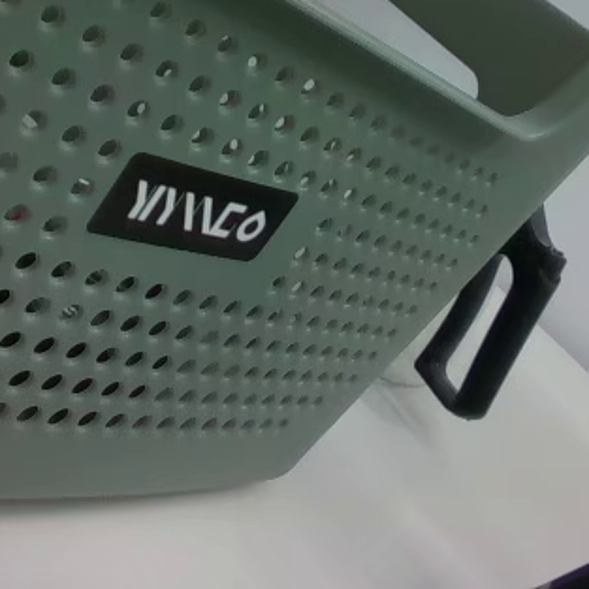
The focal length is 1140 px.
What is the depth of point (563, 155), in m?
0.346
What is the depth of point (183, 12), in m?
0.218
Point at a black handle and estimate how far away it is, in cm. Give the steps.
Position in the image: (531, 254)
Edge pixels: (440, 402), (549, 237)
Span in the image = sqrt((549 - 440)**2 + (402 - 237)**2) = 198 px
Real span ~ 9.4 cm
Distance = focal length * real span / span in the image = 1140 * 9.4 / 198 = 54.1 cm
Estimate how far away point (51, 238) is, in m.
0.238
